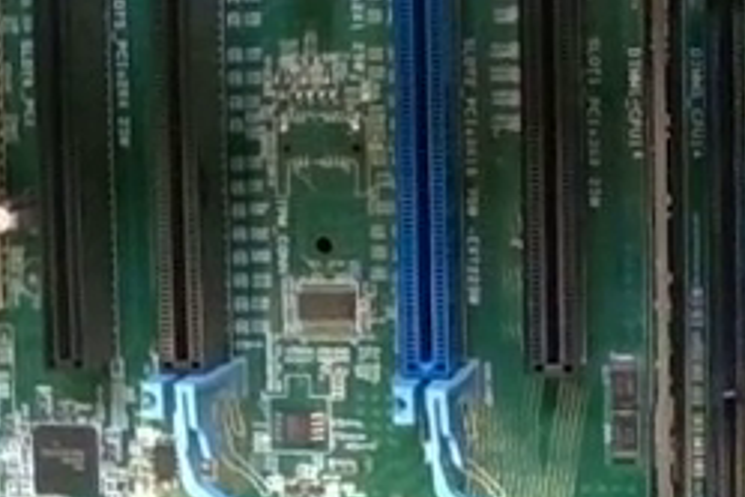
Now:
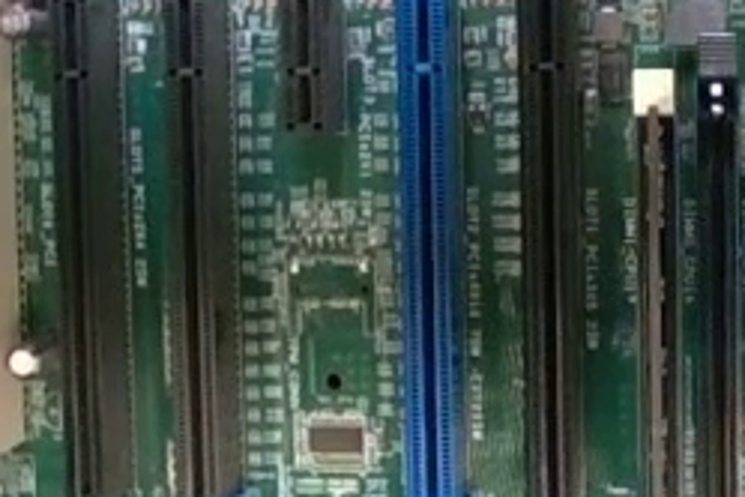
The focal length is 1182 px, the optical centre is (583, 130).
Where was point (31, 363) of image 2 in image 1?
[8, 219]
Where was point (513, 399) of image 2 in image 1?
[511, 261]
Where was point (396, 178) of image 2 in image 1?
[389, 27]
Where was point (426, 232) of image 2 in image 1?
[420, 76]
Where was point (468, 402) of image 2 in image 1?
[464, 264]
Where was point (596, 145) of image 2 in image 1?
out of view
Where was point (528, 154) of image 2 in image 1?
out of view
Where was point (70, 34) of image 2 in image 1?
out of view
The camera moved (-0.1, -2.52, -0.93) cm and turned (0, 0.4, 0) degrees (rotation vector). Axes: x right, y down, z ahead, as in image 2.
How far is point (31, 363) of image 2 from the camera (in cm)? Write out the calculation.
Same point in image 1: (8, 219)
Lens distortion: small
Corrected for the turn = (8, 219) rotated by (0, -0.4, 0) degrees = (-2, 219)
Shift in y = 219 - 363 = -144 px
Pixels from centre = 219 - 130 = 89 px
Depth = (focal length * move down - pixels from centre * move ahead) / shift = (1182 * (-2.52) - 89 * (-0.93)) / (-144) = (-2978.64 - (-82.77)) / (-144) = -2895.87 / (-144) = 20.1 cm
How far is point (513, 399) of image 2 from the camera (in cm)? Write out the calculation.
Same point in image 1: (511, 261)
Lens distortion: small
Corrected for the turn = (511, 261) rotated by (0, -0.4, 0) degrees = (503, 261)
Shift in y = 261 - 399 = -138 px
Pixels from centre = 261 - 130 = 131 px
Depth = (focal length * move down - pixels from centre * move ahead) / shift = (1182 * (-2.52) - 131 * (-0.93)) / (-138) = (-2978.64 - (-121.83)) / (-138) = -2856.81 / (-138) = 20.7 cm
